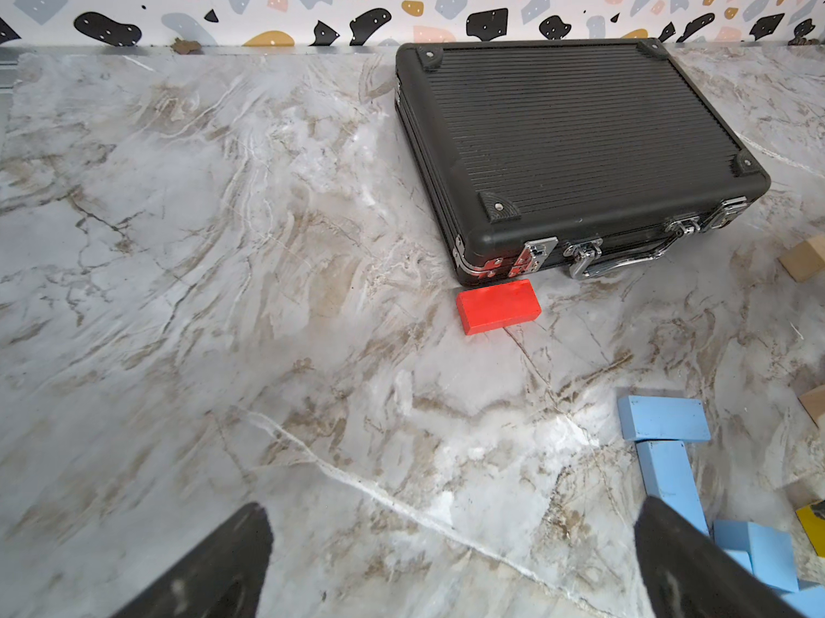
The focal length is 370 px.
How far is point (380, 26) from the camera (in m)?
0.424
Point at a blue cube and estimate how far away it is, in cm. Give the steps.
Location: (656, 418)
Edges: (620, 418), (705, 419)
Span in pixels = √((705 - 620)² + (419 - 418)²) = 85 px
Real span ≈ 6.4 cm
Depth = focal length × real span / span in pixels = 370 × 6.4 / 85 = 27.9 cm
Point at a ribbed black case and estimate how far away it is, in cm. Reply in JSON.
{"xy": [580, 159], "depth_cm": 29.5}
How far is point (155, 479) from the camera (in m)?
0.212
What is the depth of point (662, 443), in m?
0.258
